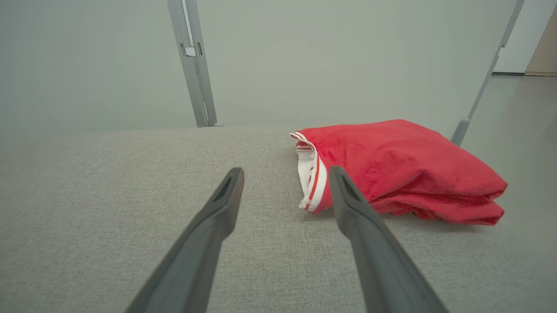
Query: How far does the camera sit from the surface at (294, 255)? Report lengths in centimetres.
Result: 20.0 cm
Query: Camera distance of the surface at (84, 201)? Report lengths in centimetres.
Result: 25.3 cm
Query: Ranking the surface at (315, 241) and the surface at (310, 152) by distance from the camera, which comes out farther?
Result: the surface at (310, 152)
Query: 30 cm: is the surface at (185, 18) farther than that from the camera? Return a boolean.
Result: true
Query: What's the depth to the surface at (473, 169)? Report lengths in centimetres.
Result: 21.0 cm
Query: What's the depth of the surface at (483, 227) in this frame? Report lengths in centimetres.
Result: 22.8 cm
